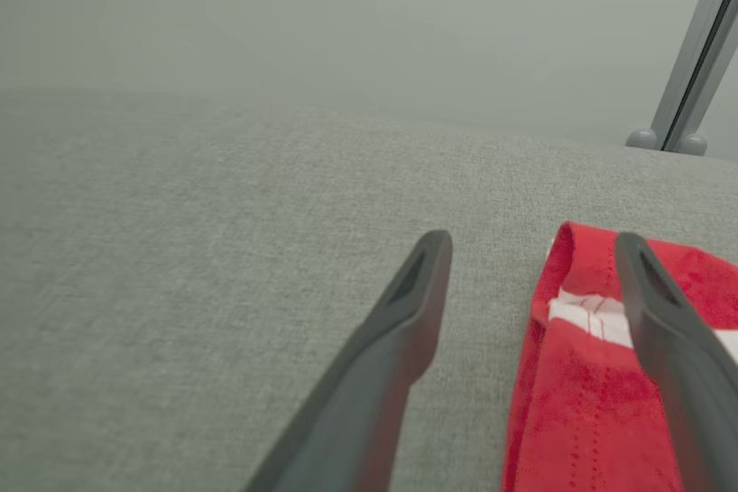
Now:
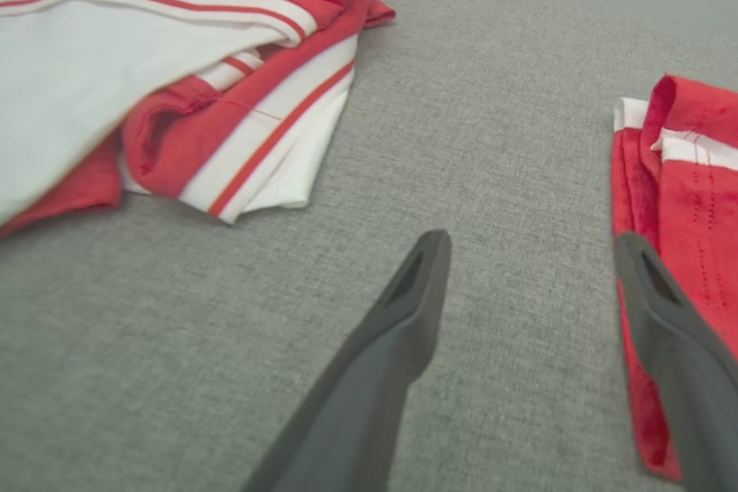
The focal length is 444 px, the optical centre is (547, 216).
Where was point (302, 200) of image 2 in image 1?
out of view
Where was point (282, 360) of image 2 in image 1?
out of view
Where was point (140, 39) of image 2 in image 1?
out of view
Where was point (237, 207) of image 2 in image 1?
out of view
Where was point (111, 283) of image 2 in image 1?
out of view
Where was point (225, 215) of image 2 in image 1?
out of view
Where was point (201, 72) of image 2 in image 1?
out of view
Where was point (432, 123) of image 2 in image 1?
out of view
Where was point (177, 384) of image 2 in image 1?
out of view
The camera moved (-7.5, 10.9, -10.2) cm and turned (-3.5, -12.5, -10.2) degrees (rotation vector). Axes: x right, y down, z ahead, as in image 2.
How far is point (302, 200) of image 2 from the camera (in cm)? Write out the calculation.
In image 1: out of view, so can't triangulate
Depth ~ 15.0 cm
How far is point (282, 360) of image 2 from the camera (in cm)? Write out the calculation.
In image 1: out of view, so can't triangulate
Depth ~ 12.0 cm
